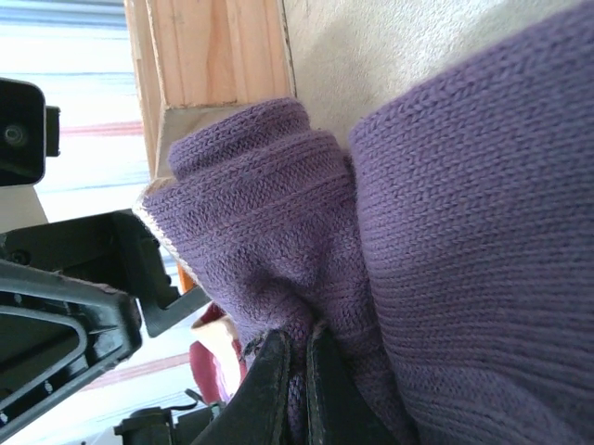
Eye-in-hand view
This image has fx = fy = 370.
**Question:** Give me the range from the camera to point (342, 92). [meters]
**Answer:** 0.111 m.

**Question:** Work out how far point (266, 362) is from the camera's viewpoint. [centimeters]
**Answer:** 6.9 cm.

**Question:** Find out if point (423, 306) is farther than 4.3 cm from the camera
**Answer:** Yes.

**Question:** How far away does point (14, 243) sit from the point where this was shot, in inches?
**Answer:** 5.1 in.

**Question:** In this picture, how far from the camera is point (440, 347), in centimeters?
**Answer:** 6.8 cm.

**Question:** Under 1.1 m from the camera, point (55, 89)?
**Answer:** Yes.

